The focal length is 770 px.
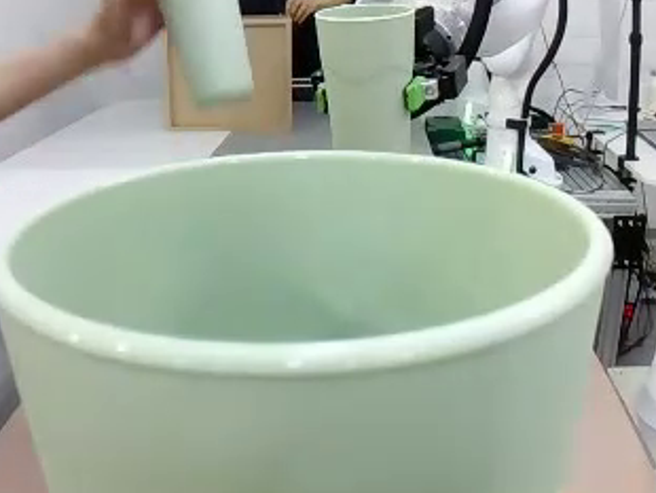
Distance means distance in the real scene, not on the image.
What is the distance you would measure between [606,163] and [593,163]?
0.043m

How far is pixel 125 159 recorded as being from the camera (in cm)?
208.5

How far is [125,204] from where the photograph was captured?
12.1 centimetres

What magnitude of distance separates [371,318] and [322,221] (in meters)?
0.020

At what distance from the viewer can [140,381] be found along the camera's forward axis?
2.67 inches

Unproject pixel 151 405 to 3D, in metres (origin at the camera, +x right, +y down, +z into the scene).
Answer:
(-0.016, 0.015, 0.069)

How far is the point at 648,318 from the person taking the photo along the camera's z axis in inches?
113.39

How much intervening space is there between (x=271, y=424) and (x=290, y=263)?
2.84 inches

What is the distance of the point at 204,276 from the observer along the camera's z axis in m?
0.134

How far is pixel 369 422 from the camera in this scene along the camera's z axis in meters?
0.068

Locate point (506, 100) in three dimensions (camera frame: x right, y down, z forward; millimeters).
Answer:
(480, -388, 1991)

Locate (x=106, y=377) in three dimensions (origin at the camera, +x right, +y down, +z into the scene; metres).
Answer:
(-0.021, 0.012, 0.069)

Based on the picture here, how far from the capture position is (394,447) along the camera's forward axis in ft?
0.228

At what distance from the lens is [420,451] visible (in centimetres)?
7.1

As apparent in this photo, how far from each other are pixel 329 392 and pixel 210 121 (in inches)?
94.85

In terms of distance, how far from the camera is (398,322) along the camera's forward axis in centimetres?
13.6

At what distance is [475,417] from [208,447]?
25 mm
